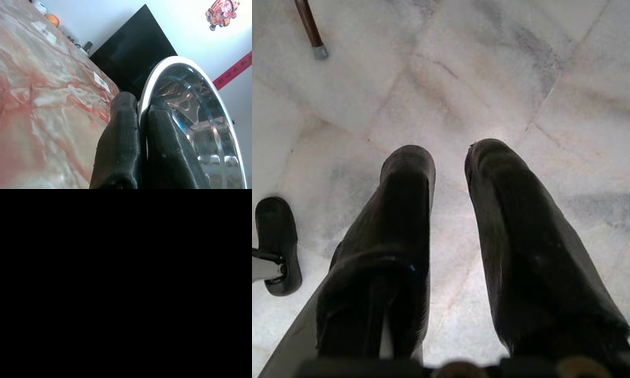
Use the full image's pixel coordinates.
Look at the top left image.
Is the bowl at (x=197, y=130) nearer than 30 cm to the camera or not? Answer yes or no. Answer: Yes
Is point (x=16, y=101) nearer than 13 cm to the camera or not? Answer yes or no. Answer: No
Is point (x=242, y=167) nearer than 8 cm to the camera or not? Answer yes or no. Answer: No
Is point (x=41, y=178) nearer than 10 cm to the camera or not? Answer yes or no. Answer: No
Is point (x=39, y=90) nearer than 20 cm to the camera or not? Answer yes or no. Answer: No
Is point (x=131, y=115) nearer than 3.6 cm to the camera or not? Answer yes or no. Answer: No
Find the depth of point (x=26, y=39). Tell me briefly. Answer: Estimated at 41.7 cm.
